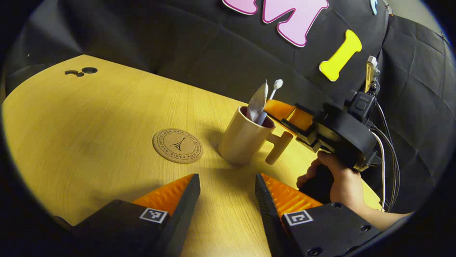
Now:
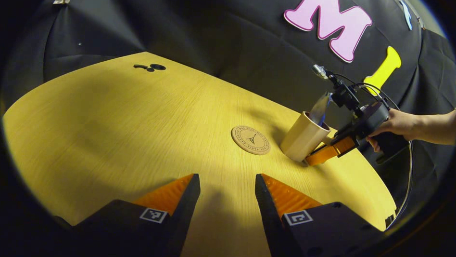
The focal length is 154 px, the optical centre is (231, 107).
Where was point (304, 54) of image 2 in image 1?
[248, 41]
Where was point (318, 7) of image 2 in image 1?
out of view
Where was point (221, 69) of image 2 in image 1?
[158, 65]
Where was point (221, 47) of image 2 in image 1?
[155, 41]
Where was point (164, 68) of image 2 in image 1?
[96, 70]
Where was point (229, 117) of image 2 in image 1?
[156, 120]
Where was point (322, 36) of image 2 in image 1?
[267, 19]
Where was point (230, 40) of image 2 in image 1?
[163, 33]
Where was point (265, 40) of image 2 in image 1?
[201, 28]
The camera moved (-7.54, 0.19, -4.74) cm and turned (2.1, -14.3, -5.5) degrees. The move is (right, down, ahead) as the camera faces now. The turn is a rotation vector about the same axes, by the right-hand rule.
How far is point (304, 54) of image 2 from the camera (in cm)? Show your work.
In image 1: (248, 41)
Lens distortion: too large to triangulate
Depth by eye ≈ 47.5 cm
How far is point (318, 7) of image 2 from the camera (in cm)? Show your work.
In image 1: out of view, so can't triangulate
Depth by eye ≈ 35.3 cm
